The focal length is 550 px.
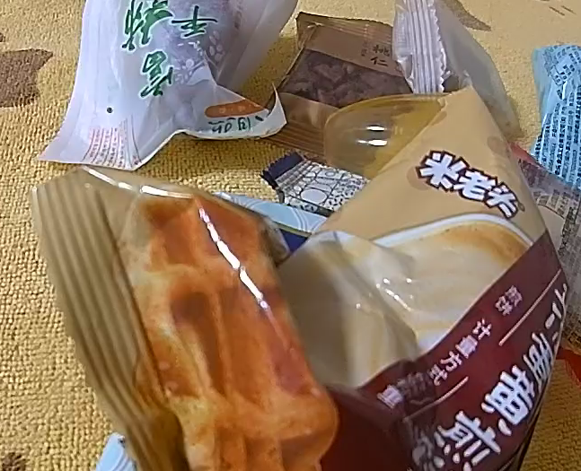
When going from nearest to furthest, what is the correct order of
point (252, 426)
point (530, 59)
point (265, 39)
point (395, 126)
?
point (252, 426), point (395, 126), point (265, 39), point (530, 59)

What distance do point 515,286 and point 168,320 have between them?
51 mm

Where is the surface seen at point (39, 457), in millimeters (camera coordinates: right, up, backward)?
(-51, -47, -101)

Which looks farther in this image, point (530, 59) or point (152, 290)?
point (530, 59)

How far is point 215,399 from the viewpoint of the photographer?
0.06 meters

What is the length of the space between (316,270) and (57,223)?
34 mm

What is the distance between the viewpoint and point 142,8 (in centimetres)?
16.6

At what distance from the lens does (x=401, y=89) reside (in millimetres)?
192

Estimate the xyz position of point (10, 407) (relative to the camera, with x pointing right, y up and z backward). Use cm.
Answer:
(-6.1, -3.8, -10.7)

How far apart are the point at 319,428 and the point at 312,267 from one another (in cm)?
2.3

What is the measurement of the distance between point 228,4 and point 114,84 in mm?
46

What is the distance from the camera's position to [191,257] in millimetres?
63

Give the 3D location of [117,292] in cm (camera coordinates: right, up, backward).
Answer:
(-2.0, -0.7, -6.3)

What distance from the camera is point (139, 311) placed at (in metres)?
0.06

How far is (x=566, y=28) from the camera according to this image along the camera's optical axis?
34.3 cm

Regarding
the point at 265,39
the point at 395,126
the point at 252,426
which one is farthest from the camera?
the point at 265,39

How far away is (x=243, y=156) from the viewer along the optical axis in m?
0.17

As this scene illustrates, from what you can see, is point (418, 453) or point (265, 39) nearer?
point (418, 453)

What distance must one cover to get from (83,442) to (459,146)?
0.10 m

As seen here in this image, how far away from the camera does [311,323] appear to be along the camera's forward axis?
0.07 metres

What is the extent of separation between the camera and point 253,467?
58mm

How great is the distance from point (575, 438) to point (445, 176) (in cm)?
9.0
